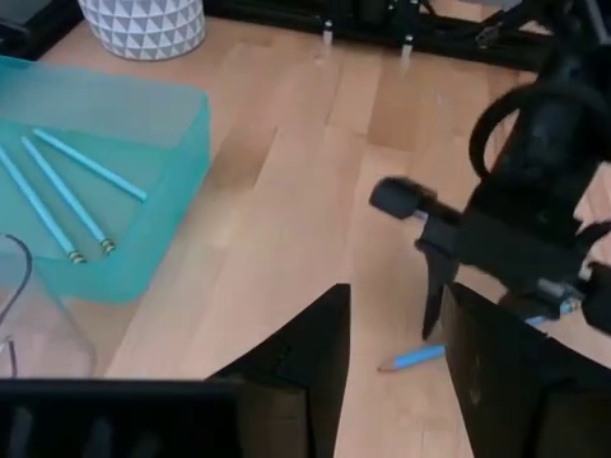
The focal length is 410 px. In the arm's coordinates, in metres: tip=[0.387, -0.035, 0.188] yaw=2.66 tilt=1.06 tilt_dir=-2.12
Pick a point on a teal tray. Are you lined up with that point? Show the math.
Teal tray: pixel (153, 242)
Where the gripper would land, going straight down: below the picture
Gap right in the picture ≈ -0.146 m
Gap up in the picture ≈ 0.136 m
Picture right, in the arm's axes = (cos(yaw), sin(yaw)) = (cos(2.66), sin(2.66)) = (-0.886, 0.463)
Picture up, in the arm's axes = (-sin(yaw), cos(yaw)) = (-0.463, -0.886)
Move = gap right × picture right + gap up × picture up = -0.146 × (-0.886, 0.463) + 0.136 × (-0.463, -0.886) = (0.066, -0.188) m
Goal = tip + move = (0.387, -0.035) + (0.066, -0.188) = (0.453, -0.223) m
Length of the move = √(0.066² + (-0.188)²) = 0.199 m
Lined up (within 0.02 m)? 0.199 ≥ 0.02, so no
